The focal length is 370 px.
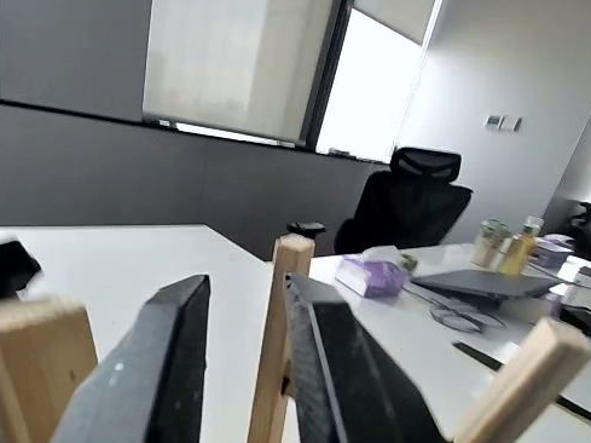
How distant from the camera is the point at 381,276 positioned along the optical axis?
2.596 feet

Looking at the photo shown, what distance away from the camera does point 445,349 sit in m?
0.651

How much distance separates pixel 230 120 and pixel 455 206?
1108mm

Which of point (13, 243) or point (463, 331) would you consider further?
point (463, 331)

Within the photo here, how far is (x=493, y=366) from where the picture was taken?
63.2 cm

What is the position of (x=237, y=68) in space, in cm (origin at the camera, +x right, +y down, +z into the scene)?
(-27.3, -69.8, 176.2)

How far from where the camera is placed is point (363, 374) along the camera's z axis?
0.063 meters

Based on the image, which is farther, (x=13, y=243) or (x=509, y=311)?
(x=509, y=311)

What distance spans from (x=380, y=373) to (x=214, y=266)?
0.714m

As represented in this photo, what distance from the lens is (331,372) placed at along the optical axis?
0.204ft

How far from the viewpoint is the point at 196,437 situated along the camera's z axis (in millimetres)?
71

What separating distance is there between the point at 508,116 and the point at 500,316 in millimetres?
1656

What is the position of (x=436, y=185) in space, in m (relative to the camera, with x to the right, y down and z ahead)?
(0.648, -0.158, 1.810)

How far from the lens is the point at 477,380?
1.896 feet

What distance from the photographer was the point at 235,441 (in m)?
0.342

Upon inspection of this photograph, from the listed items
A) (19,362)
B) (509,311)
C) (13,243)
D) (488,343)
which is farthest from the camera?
(509,311)

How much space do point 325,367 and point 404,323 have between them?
0.698 m

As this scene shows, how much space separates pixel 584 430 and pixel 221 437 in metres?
0.506

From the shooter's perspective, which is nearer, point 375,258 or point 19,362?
point 19,362

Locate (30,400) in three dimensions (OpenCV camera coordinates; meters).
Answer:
(-0.088, 0.059, 0.109)

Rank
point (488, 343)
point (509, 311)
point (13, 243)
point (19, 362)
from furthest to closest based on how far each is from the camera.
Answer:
point (509, 311)
point (488, 343)
point (13, 243)
point (19, 362)

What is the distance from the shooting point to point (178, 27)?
5.018 feet

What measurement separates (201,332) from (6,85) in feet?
4.642
